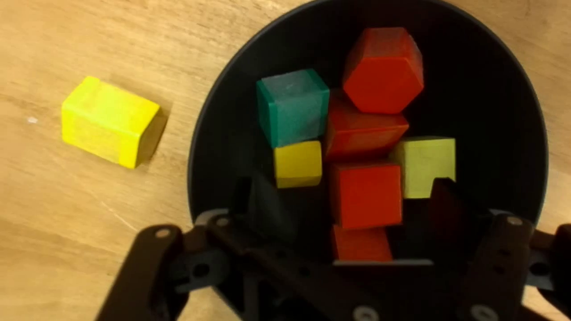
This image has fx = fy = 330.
depth of the red cube @ (368, 196)
In mm, please. No need to be exact.
=> 181 millimeters
How far away does the bowl @ (495, 98) sit from the point where this was shot? In mm, please. No need to be exact.
=> 175 millimeters
What's the distance to the small yellow block @ (298, 165) from the camera position? In mm, please. No need to be exact.
=> 191 millimeters
